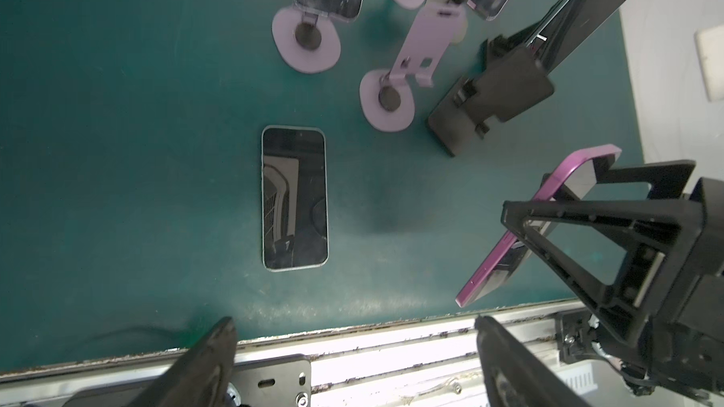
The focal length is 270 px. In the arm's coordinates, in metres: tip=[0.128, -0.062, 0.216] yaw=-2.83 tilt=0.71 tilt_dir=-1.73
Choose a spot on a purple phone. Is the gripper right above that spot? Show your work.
Purple phone: pixel (574, 175)
Where the gripper would land: (280, 263)
Gap right in the picture ≈ 0.152 m
Gap up in the picture ≈ 0.064 m
Picture right, in the arm's axes = (cos(yaw), sin(yaw)) = (cos(-2.83), sin(-2.83)) = (-0.952, -0.307)
Picture up, in the arm's axes = (-sin(yaw), cos(yaw)) = (0.307, -0.952)
Move = gap right · picture right + gap up · picture up = 0.152 · (-0.952, -0.307) + 0.064 · (0.307, -0.952) = (-0.125, -0.108) m
Goal = tip + move = (0.128, -0.062) + (-0.125, -0.108) = (0.003, -0.170) m
Distance to move = √((-0.125)² + (-0.108)²) = 0.165 m
Lined up (within 0.02 m)? 0.165 ≥ 0.02, so no
